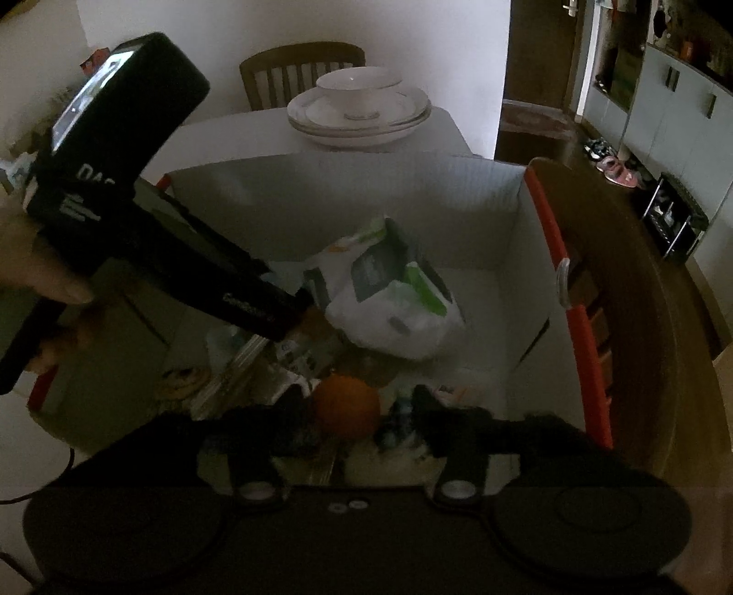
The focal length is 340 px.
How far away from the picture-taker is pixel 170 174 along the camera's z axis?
9.23 inches

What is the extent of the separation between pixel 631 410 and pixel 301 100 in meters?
0.558

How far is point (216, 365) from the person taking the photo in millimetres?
228

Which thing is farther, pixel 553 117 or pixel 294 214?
pixel 553 117

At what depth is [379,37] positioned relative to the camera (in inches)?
34.41

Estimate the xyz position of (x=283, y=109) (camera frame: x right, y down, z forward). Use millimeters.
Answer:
(-140, -377, 544)

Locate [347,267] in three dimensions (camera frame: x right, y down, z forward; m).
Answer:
(-0.008, -0.030, 0.228)

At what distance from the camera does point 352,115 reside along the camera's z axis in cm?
40.5

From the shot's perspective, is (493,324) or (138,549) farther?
(493,324)

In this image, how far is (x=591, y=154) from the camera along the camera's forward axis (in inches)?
68.36

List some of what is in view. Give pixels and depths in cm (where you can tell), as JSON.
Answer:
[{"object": "orange", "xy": [347, 408]}, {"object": "cardboard box", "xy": [504, 219], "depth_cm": 22.8}]

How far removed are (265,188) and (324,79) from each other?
27.2 centimetres

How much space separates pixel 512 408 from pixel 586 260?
0.752 feet

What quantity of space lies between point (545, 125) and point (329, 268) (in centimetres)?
267.7

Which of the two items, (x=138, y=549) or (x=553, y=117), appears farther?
(x=553, y=117)

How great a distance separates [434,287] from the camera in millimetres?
184

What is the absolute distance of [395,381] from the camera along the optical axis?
0.193 m

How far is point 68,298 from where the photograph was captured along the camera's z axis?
108mm
